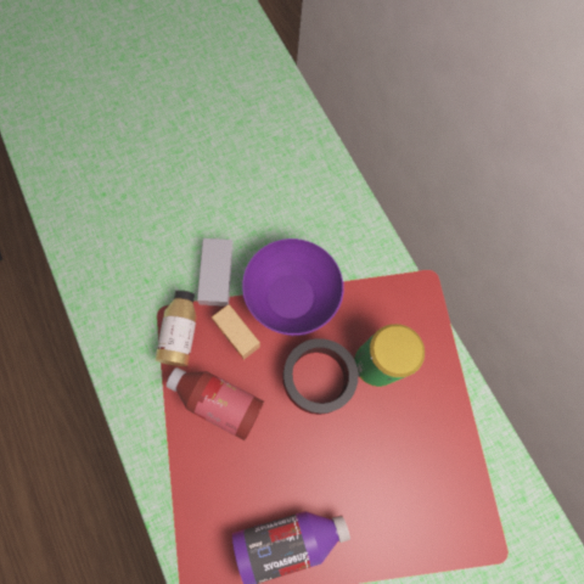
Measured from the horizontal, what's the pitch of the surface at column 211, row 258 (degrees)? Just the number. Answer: 0
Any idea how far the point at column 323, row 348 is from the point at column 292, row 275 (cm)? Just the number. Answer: 12.8
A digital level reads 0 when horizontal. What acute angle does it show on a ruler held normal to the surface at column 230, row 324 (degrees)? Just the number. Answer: 90
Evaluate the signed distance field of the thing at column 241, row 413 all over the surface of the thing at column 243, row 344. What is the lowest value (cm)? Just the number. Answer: 4.1
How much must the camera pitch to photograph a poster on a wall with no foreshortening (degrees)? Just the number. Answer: 73
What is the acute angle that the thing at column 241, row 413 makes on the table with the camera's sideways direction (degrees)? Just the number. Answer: 26
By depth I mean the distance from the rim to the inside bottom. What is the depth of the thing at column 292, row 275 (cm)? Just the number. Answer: 5.6
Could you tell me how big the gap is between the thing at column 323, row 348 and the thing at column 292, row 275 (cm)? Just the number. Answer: 1.0
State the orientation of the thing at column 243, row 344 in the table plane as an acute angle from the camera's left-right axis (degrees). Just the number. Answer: 50
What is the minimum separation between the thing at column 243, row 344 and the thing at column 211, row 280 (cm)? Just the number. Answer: 0.8
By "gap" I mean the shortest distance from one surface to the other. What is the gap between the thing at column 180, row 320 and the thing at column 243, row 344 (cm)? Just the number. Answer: 2.5
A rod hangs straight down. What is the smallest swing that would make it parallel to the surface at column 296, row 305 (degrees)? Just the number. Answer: 90
